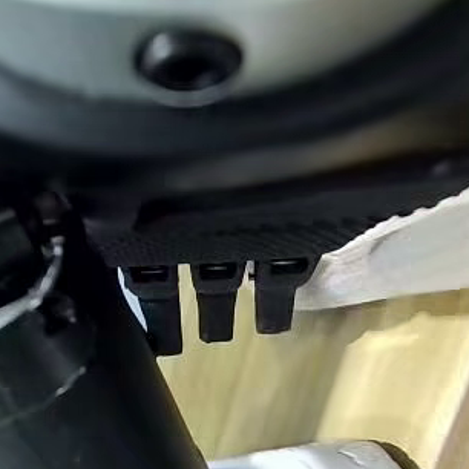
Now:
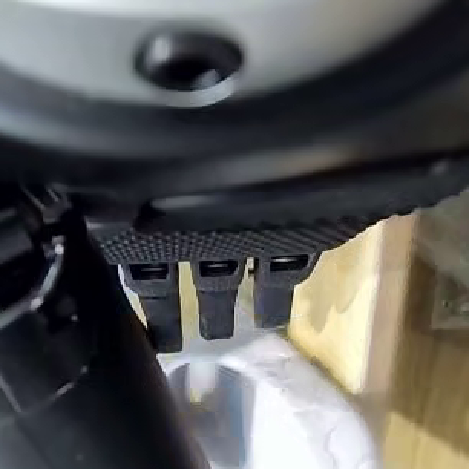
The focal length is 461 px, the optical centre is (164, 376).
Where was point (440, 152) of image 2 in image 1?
on the gripper
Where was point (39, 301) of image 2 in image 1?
on the gripper
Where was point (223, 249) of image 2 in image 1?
on the gripper
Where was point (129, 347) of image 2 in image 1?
on the gripper
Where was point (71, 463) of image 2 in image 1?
on the gripper
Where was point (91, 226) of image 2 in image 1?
on the gripper
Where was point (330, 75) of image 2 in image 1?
on the gripper
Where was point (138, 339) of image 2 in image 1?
on the gripper
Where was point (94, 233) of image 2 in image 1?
on the gripper
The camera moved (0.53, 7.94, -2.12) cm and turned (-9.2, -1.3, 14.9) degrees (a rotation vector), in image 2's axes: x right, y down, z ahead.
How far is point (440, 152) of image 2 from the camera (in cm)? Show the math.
Same point in image 1: it moves with the camera, so can't triangulate
Depth ≈ 5.0 cm
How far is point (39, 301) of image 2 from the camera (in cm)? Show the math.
Same point in image 1: it moves with the camera, so can't triangulate
Depth ≈ 5.8 cm
